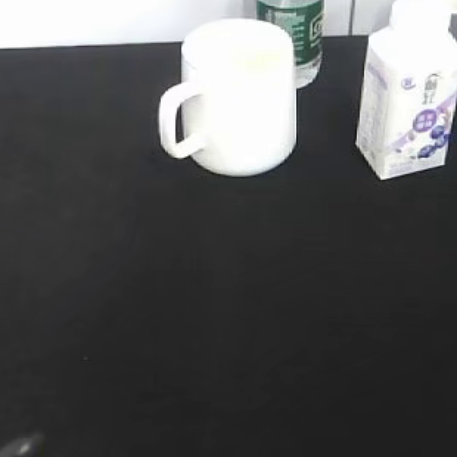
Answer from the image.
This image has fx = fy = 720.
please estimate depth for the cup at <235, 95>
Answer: ~19.8 in.
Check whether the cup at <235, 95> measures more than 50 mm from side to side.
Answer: Yep.
